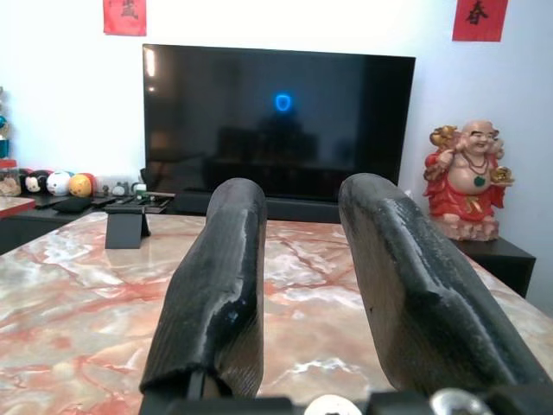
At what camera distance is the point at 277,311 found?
0.46 m

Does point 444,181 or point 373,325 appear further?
point 444,181

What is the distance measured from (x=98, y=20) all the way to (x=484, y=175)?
168.4 cm

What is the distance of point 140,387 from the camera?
0.07 m

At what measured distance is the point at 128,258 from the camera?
1.983 ft

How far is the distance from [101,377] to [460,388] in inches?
14.03

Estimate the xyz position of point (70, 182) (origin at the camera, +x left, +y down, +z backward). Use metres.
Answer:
(0.928, -0.078, -1.576)

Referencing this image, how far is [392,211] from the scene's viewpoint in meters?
0.07

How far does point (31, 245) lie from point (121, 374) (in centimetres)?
43.8

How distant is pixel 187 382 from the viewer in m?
0.06

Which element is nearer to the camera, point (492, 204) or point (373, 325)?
point (373, 325)

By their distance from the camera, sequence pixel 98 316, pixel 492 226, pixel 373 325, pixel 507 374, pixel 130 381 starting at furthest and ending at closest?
1. pixel 492 226
2. pixel 98 316
3. pixel 130 381
4. pixel 373 325
5. pixel 507 374

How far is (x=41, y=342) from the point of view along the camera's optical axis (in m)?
0.38

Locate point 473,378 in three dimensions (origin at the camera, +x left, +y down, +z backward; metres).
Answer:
(-0.038, 0.034, -0.066)

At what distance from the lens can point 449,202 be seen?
1.31m

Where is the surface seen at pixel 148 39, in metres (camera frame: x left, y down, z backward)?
(0.540, -0.687, -1.486)

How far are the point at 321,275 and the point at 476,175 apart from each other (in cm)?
98.6

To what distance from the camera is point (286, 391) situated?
0.32 metres

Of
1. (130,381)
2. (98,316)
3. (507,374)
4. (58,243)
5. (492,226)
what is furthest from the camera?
(492,226)

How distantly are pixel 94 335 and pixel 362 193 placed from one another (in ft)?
1.35

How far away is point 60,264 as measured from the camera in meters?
0.57

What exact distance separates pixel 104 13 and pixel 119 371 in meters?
1.60

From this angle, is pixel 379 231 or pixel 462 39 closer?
pixel 379 231
